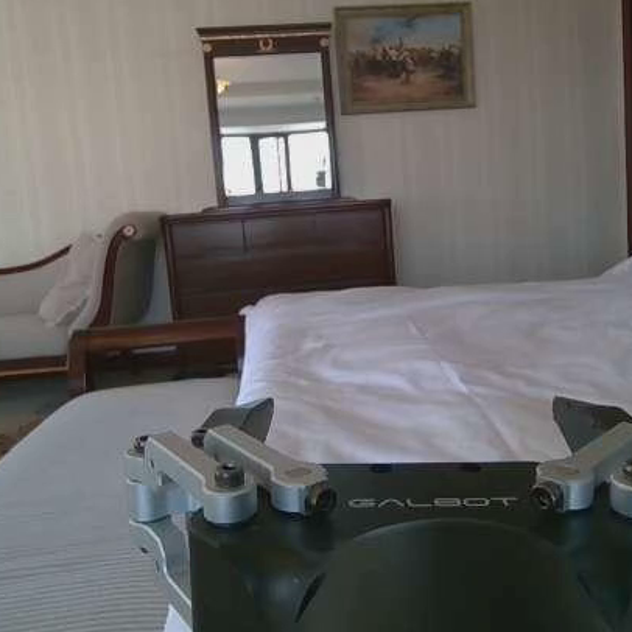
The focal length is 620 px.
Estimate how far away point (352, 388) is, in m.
0.871
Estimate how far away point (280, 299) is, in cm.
165.2
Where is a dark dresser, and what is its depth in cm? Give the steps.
Pixel: (234, 254)
Opposite edges: (168, 267), (393, 246)
Size in pixels = √((393 - 168)² + (267 - 246)²) = 226 px
Physical size ≈ 113.5 cm
Depth = focal length · physical size / size in pixels = 620 · 113.5 / 226 = 311.4 cm
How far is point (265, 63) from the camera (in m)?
3.442
